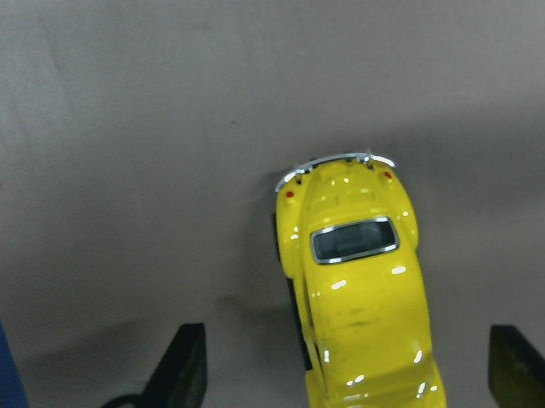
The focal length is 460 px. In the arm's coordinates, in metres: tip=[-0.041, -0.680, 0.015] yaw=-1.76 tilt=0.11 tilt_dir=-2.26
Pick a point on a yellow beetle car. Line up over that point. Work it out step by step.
Yellow beetle car: pixel (346, 218)
Spot straight below the gripper: (343, 335)
Offset right in the image ≈ -0.001 m
Offset up in the image ≈ 0.046 m
Image right, in the arm's axes = (cos(yaw), sin(yaw)) = (cos(-1.76), sin(-1.76)) = (-0.188, -0.982)
Image up, in the arm's axes = (-sin(yaw), cos(yaw)) = (0.982, -0.188)
Move = offset right × image right + offset up × image up = -0.001 × (-0.188, -0.982) + 0.046 × (0.982, -0.188) = (0.045, -0.008) m
Target = tip + move = (-0.041, -0.680) + (0.045, -0.008) = (0.004, -0.688) m
Length of the move = √(0.045² + (-0.008)²) = 0.046 m
Lined up to begin with (within 0.02 m)? 0.046 ≥ 0.02, so no
